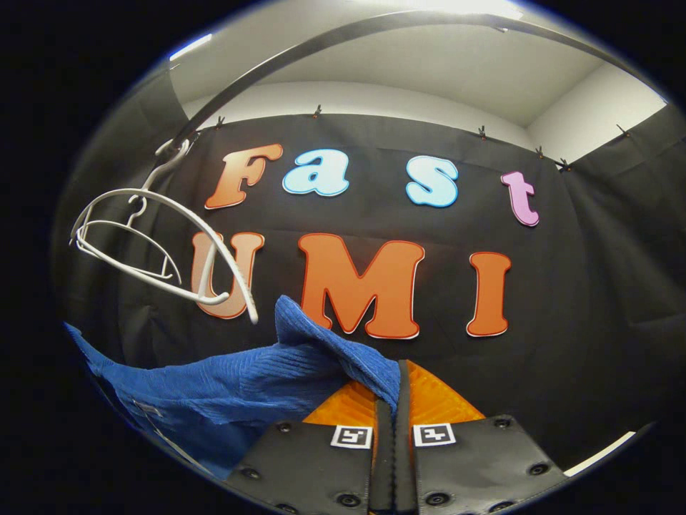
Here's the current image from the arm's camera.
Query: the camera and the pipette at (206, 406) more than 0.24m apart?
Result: no pipette visible
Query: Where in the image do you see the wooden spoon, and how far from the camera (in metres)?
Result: not in this picture
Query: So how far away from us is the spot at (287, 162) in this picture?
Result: 0.78m
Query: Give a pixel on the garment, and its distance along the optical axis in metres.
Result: (266, 386), 0.13m
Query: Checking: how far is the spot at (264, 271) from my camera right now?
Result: 0.69m
